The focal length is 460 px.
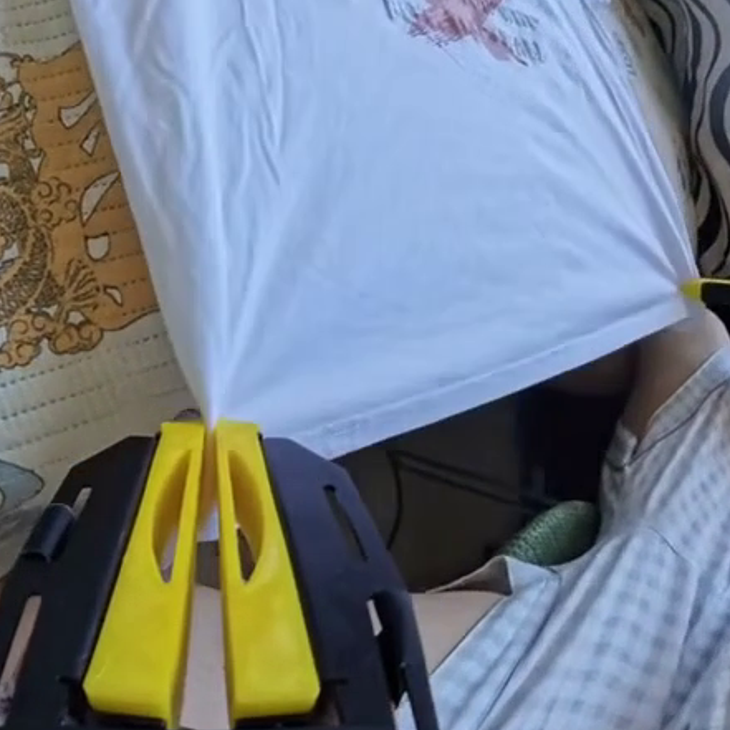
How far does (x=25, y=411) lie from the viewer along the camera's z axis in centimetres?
15.7

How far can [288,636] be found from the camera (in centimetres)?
6.5

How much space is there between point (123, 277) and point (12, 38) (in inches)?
6.08

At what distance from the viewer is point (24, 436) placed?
0.512 feet

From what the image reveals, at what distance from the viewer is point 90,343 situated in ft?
0.587

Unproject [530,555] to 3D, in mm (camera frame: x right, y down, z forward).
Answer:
(164, 169, 414)

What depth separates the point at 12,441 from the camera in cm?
15.3

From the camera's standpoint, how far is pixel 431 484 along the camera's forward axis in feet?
3.404

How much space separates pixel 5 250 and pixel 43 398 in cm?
7.2

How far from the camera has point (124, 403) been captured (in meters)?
0.185

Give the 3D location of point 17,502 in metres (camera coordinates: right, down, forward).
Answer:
(-0.148, 0.059, 0.156)

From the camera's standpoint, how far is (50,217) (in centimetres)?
17.8

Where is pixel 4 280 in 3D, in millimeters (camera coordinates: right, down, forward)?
(-153, -42, 160)

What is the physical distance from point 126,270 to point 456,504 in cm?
99.7

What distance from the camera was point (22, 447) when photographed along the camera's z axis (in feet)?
0.510

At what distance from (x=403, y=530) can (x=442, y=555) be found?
0.446 feet
